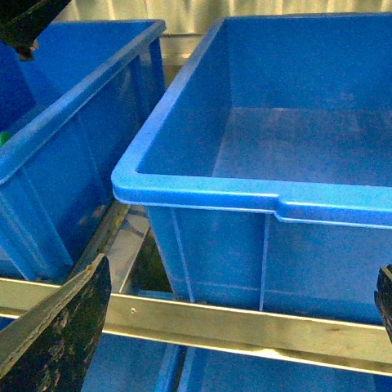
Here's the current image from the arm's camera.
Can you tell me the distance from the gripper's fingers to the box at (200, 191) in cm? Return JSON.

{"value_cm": 11.5}

